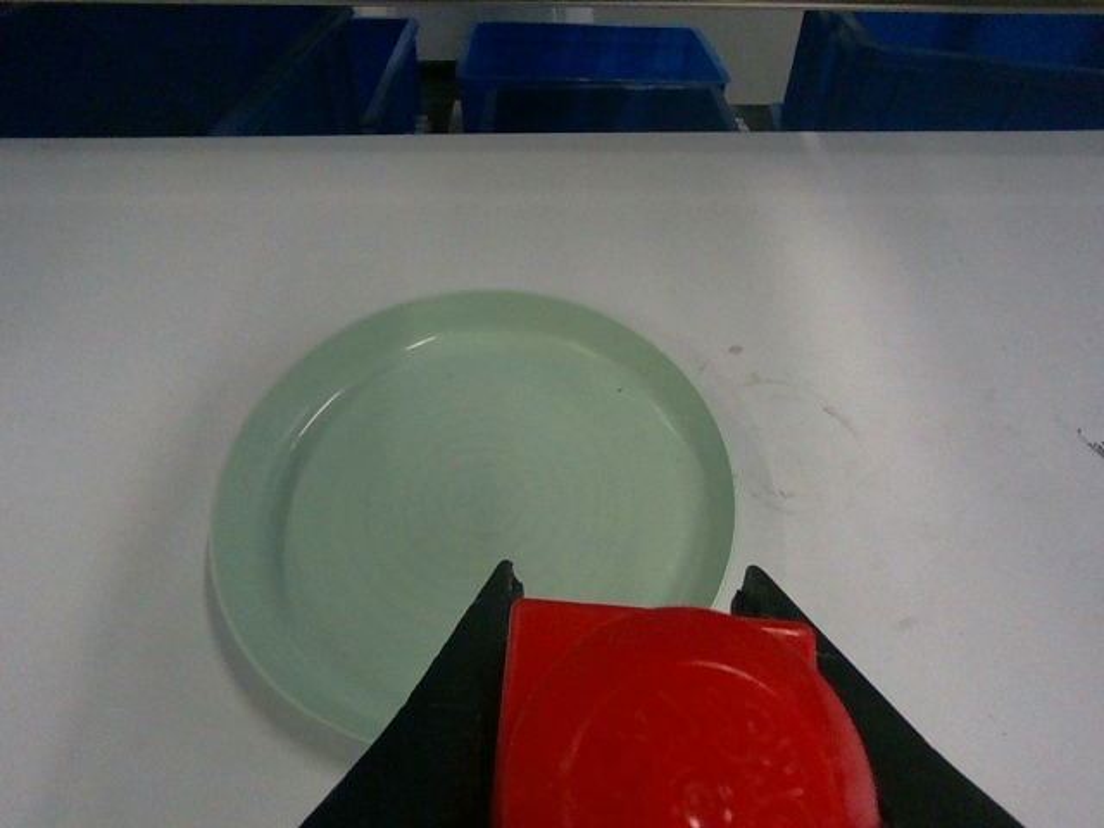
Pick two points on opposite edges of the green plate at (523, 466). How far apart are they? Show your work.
Real span ≈ 18.4 cm
Edges: (215, 591), (700, 396)
Span in the image = sqrt((700 - 215)^2 + (591 - 396)^2) = 523 px
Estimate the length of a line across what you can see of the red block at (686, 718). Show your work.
Real span ≈ 3.0 cm
Edges: (516, 718), (849, 718)
Span in the image = 849 - 516 = 333 px
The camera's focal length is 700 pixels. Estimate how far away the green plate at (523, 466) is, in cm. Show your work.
Depth = focal length * real span / span in the image = 700 * 18.4 / 523 = 24.6 cm
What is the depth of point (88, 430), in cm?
27.6
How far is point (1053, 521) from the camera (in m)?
0.27
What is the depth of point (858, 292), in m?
0.34
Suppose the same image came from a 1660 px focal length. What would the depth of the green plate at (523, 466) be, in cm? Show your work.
Depth = focal length * real span / span in the image = 1660 * 18.4 / 523 = 58.4 cm
